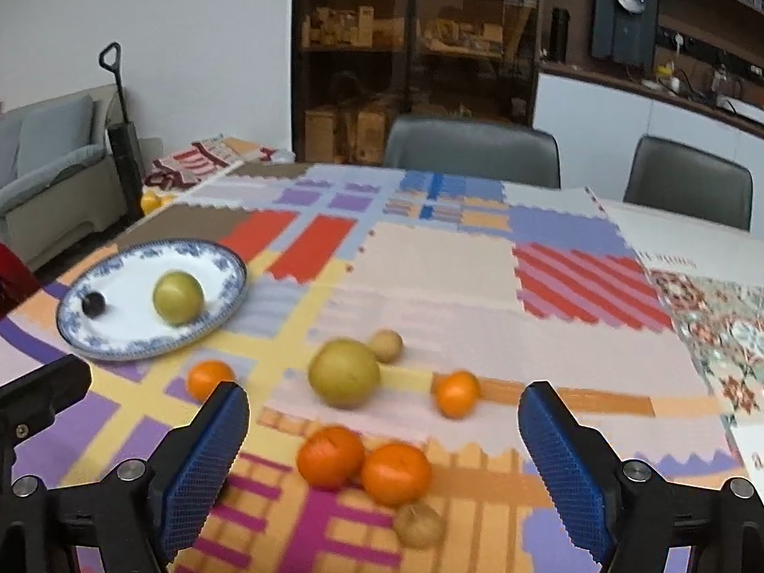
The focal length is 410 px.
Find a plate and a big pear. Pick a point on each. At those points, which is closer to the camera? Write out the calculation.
Plate: pixel (216, 319), depth ≈ 34.7 cm
Big pear: pixel (344, 370), depth ≈ 26.9 cm
Depths: 26.9 < 34.7
Closer to the camera: big pear
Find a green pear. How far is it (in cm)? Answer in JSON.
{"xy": [177, 298], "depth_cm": 33.1}
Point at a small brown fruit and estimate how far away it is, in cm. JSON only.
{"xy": [417, 524], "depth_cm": 18.8}
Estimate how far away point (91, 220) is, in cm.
180.1
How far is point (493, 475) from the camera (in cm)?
23.9
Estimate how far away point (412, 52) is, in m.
1.250
